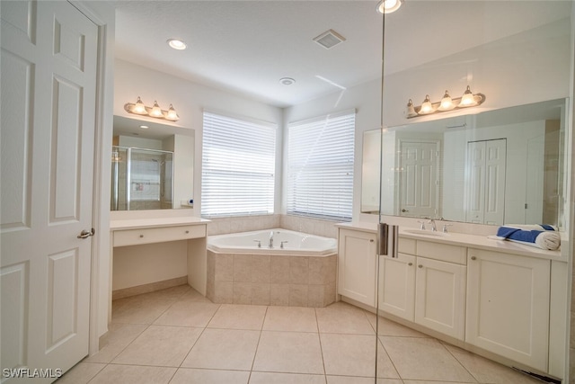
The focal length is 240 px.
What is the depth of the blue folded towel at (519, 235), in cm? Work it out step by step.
Endpoints: (497, 232), (537, 236)
Physical size ≈ 29.9 cm
Size in pixels = √((537 − 497)² + (236 − 232)²) = 40 px
Depth = focal length × physical size ÷ size in pixels = 240 × 29.9 ÷ 40 = 179.4 cm
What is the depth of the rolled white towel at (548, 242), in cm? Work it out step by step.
Endpoints: (535, 241), (560, 241)
Physical size ≈ 16.3 cm
Size in pixels = 560 − 535 = 25 px
Depth = focal length × physical size ÷ size in pixels = 240 × 16.3 ÷ 25 = 156.5 cm
